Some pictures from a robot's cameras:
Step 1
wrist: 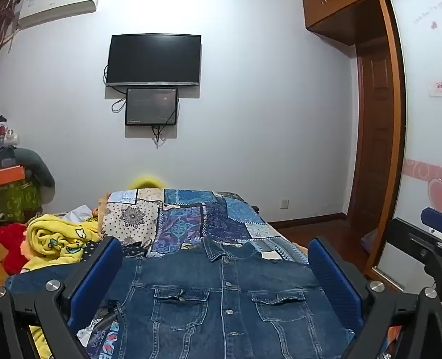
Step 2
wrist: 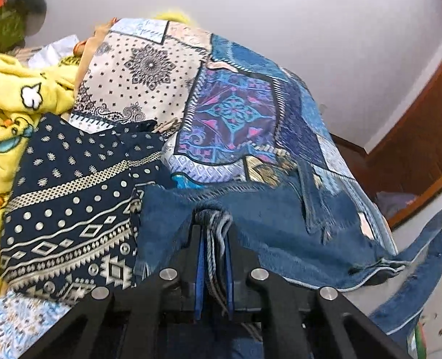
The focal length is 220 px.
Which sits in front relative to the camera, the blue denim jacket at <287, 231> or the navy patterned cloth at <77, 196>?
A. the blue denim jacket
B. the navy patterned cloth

B. the navy patterned cloth

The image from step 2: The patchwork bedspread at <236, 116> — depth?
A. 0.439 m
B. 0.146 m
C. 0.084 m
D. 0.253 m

A. 0.439 m

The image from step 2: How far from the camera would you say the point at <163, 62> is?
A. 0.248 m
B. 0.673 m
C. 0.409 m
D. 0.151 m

C. 0.409 m

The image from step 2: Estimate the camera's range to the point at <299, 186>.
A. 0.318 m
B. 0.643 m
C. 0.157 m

A. 0.318 m

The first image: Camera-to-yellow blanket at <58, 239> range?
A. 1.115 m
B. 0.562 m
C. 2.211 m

B. 0.562 m

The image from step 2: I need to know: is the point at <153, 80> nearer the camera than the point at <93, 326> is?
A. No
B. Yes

A. No

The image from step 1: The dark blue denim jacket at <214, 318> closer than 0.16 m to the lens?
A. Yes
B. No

B. No

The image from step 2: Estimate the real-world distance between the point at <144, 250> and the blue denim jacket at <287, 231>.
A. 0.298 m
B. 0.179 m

B. 0.179 m

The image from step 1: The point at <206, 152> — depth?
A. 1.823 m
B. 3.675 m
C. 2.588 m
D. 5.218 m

A. 1.823 m

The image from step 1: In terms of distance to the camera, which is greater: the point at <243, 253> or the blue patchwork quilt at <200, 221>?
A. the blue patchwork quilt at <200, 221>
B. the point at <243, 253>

A. the blue patchwork quilt at <200, 221>

